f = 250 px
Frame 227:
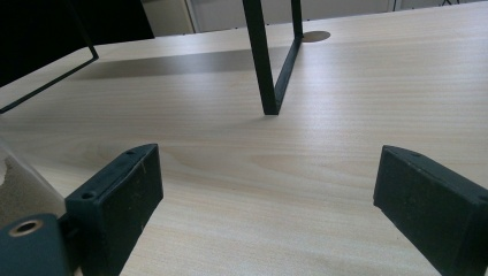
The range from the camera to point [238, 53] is 311 millimeters.
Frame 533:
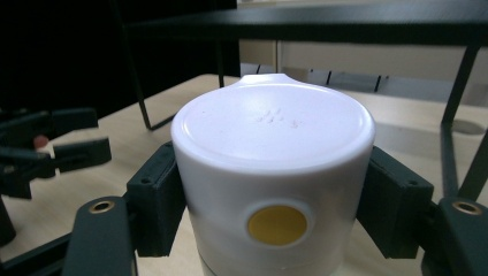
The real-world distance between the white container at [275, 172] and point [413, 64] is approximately 1365 millimeters.
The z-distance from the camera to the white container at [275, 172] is 50 millimeters.
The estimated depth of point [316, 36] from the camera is 154 millimeters.
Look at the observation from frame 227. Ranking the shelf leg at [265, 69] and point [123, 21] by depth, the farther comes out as point [123, 21].
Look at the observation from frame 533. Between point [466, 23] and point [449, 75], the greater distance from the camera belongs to point [449, 75].
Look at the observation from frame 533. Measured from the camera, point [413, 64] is 1128 millimeters away.
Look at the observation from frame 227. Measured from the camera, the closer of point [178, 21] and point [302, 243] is point [302, 243].
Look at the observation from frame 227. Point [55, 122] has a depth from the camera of 249 millimeters.
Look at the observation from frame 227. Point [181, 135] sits 192 millimeters from the camera.
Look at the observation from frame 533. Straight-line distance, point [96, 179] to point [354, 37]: 250 millimeters.
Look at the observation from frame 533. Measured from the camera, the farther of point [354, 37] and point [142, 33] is point [142, 33].
